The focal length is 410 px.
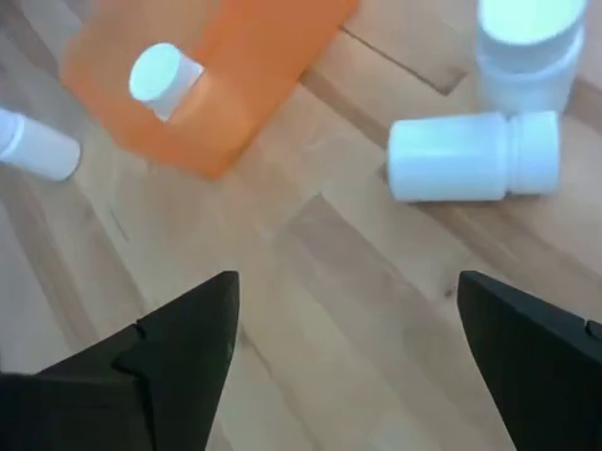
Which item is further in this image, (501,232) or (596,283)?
(501,232)

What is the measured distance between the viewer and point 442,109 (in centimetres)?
22.2

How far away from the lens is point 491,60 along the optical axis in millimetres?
161

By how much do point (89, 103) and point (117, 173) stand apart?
0.239ft

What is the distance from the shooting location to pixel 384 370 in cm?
20.1

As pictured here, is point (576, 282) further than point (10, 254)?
No

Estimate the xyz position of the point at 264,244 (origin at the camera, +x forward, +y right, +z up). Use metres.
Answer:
(0.252, -0.022, -0.012)

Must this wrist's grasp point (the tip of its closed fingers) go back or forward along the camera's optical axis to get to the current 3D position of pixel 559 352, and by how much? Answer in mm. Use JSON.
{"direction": "back", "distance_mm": 42}

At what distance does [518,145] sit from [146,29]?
266 millimetres

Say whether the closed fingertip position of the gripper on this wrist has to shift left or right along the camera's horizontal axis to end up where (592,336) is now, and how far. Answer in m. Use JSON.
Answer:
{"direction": "right", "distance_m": 0.034}

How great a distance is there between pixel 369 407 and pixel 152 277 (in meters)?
0.169

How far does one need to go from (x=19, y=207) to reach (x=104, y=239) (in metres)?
0.124

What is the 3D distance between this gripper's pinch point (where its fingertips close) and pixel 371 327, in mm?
109

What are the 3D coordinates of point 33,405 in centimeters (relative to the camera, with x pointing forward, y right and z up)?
(4.1, -2.6, -1.8)

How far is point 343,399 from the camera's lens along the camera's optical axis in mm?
207

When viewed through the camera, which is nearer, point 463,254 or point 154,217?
point 463,254

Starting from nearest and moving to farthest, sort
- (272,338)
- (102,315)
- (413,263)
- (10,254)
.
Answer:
(413,263), (272,338), (102,315), (10,254)

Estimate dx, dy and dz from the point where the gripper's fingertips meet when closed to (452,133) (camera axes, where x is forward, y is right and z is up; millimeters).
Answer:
(71, 52, 60)

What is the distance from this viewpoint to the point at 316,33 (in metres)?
0.255

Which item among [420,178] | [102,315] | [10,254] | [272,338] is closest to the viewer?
[420,178]

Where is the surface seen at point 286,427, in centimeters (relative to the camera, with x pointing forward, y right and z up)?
(21.6, -0.7, -10.7)

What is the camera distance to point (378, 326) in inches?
8.21

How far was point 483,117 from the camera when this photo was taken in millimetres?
180

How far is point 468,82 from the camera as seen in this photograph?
0.219 metres

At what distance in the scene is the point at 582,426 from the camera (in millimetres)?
63

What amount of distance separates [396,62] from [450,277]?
0.435 feet

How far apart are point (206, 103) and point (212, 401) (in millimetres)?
179
